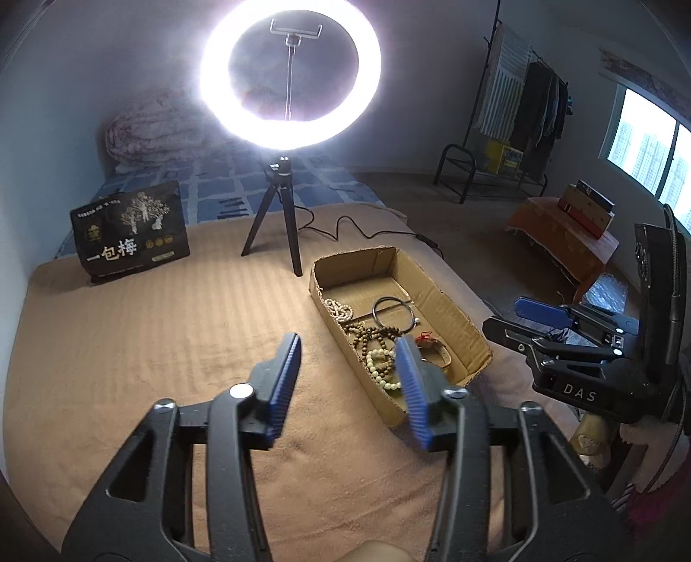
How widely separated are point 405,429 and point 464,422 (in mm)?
268

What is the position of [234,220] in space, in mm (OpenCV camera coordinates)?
(-259, -121, 568)

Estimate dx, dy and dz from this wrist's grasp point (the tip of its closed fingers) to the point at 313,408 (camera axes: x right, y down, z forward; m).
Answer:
(-0.039, 0.129, 0.159)

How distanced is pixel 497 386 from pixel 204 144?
1222 mm

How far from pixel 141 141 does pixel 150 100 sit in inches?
6.63

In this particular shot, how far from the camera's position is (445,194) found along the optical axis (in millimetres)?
1836

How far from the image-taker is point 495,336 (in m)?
0.166

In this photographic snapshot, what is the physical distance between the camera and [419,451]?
260 millimetres

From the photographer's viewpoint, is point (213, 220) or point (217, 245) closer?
point (217, 245)

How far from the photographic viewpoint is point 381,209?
728mm

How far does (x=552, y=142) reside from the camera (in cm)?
160.7

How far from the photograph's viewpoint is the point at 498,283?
1110mm

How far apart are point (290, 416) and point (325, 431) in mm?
45

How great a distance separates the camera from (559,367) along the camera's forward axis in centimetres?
10.1

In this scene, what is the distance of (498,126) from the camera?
5.138ft

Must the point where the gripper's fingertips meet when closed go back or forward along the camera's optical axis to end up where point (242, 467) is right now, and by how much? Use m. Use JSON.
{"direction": "back", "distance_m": 0.083}

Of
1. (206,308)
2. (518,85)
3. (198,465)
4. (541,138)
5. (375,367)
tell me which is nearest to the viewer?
(198,465)

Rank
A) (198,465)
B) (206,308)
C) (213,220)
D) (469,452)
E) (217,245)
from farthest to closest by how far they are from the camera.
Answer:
(213,220)
(217,245)
(206,308)
(198,465)
(469,452)

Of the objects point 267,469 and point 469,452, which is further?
point 267,469

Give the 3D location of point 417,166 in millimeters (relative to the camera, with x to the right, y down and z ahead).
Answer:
(600, -891, 2059)

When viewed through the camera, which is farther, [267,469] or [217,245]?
[217,245]

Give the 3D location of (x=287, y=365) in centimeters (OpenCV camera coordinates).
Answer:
(-2.2, 3.5, 9.5)

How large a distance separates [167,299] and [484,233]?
161.8cm

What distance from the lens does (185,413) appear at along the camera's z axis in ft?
0.216

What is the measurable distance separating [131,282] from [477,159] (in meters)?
2.196

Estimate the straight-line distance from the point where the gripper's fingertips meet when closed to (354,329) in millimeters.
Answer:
255

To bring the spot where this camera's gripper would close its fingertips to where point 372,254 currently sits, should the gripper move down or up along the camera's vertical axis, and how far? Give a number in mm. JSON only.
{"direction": "up", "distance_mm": 66}
